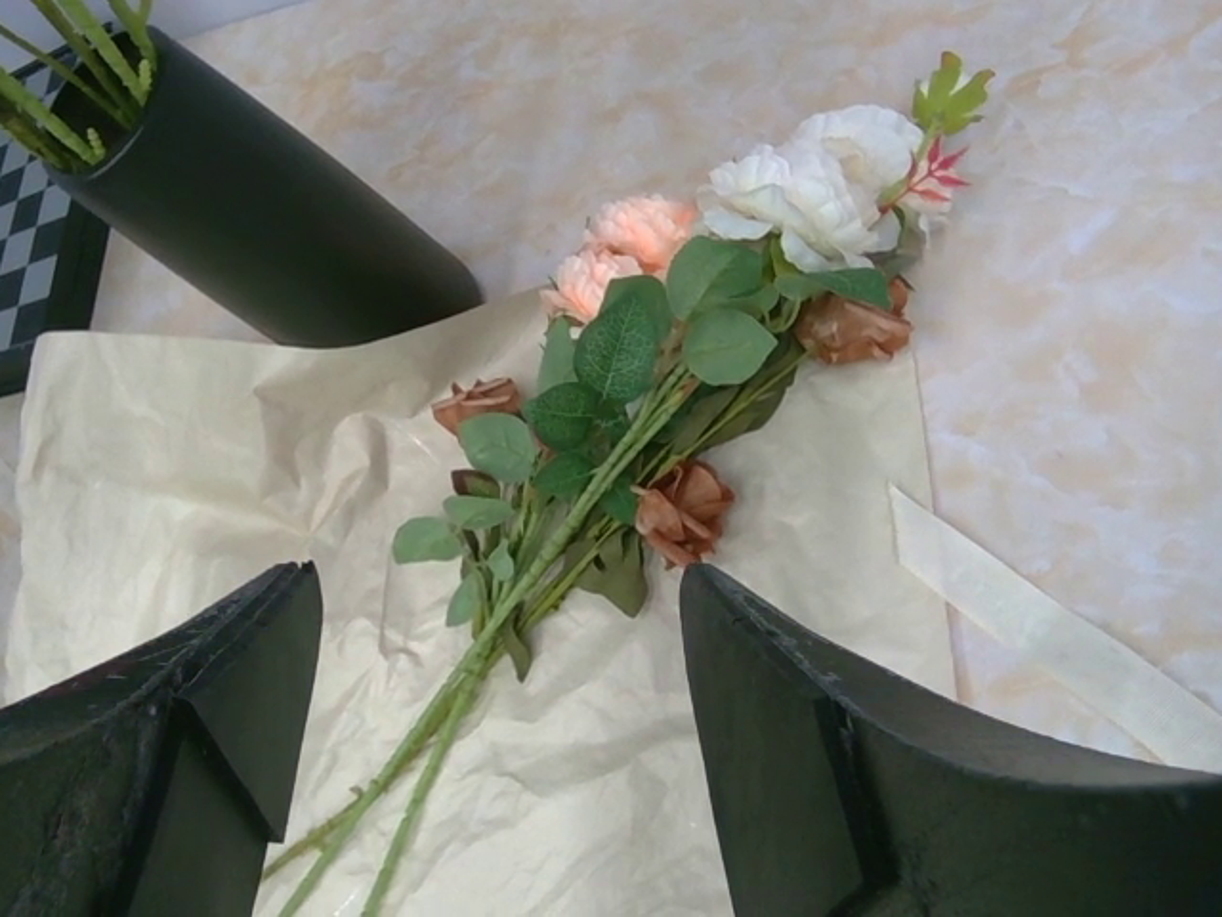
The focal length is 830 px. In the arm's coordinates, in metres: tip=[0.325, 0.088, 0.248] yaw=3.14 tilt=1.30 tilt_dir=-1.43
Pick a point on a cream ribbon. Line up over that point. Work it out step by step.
Cream ribbon: pixel (1198, 744)
Spot straight below the gripper: (752, 707)
Error right in the picture ≈ 0.146 m
Error up in the picture ≈ -0.019 m
Picture right, in the arm's axes = (cos(yaw), sin(yaw)) = (cos(3.14), sin(3.14)) = (-1.000, 0.002)
Picture up, in the arm's axes = (-sin(yaw), cos(yaw)) = (-0.002, -1.000)
Move = error right × picture right + error up × picture up = 0.146 × (-1.000, 0.002) + (-0.019) × (-0.002, -1.000) = (-0.146, 0.019) m
Goal = tip + move = (0.325, 0.088) + (-0.146, 0.019) = (0.179, 0.107) m
Length of the move = √((-0.146)² + 0.019²) = 0.147 m
Already lined up (within 0.02 m)? 0.147 ≥ 0.02, so no
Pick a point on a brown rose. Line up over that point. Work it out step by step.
Brown rose: pixel (686, 501)
Spot straight below the gripper: (752, 707)
Error right in the picture ≈ -0.014 m
Error up in the picture ≈ 0.084 m
Picture right, in the arm's axes = (cos(yaw), sin(yaw)) = (cos(3.14), sin(3.14)) = (-1.000, 0.002)
Picture up, in the arm's axes = (-sin(yaw), cos(yaw)) = (-0.002, -1.000)
Move = error right × picture right + error up × picture up = -0.014 × (-1.000, 0.002) + 0.084 × (-0.002, -1.000) = (0.014, -0.084) m
Goal = tip + move = (0.325, 0.088) + (0.014, -0.084) = (0.339, 0.004) m
Length of the move = √(0.014² + (-0.084)²) = 0.085 m
Already lined up (within 0.02 m)? 0.085 ≥ 0.02, so no
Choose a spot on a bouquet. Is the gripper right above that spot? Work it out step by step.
Bouquet: pixel (726, 287)
Spot straight below the gripper: (752, 707)
Error right in the picture ≈ 0.020 m, ignoring height (the point only appears left of the landing spot because of the viewpoint)
Error up in the picture ≈ 0.159 m
Picture right, in the arm's axes = (cos(yaw), sin(yaw)) = (cos(3.14), sin(3.14)) = (-1.000, 0.002)
Picture up, in the arm's axes = (-sin(yaw), cos(yaw)) = (-0.002, -1.000)
Move = error right × picture right + error up × picture up = 0.020 × (-1.000, 0.002) + 0.159 × (-0.002, -1.000) = (-0.020, -0.159) m
Goal = tip + move = (0.325, 0.088) + (-0.020, -0.159) = (0.305, -0.071) m
Length of the move = √((-0.020)² + (-0.159)²) = 0.160 m
Lined up (within 0.02 m)? 0.160 ≥ 0.02, so no
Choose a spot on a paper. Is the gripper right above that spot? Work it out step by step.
Paper: pixel (226, 457)
Spot straight below the gripper: (752, 707)
Error right in the picture ≈ -0.255 m
Error up in the picture ≈ 0.139 m
Picture right, in the arm's axes = (cos(yaw), sin(yaw)) = (cos(3.14), sin(3.14)) = (-1.000, 0.002)
Picture up, in the arm's axes = (-sin(yaw), cos(yaw)) = (-0.002, -1.000)
Move = error right × picture right + error up × picture up = -0.255 × (-1.000, 0.002) + 0.139 × (-0.002, -1.000) = (0.255, -0.140) m
Goal = tip + move = (0.325, 0.088) + (0.255, -0.140) = (0.580, -0.052) m
Length of the move = √(0.255² + (-0.140)²) = 0.291 m
Lined up (within 0.02 m)? 0.291 ≥ 0.02, so no
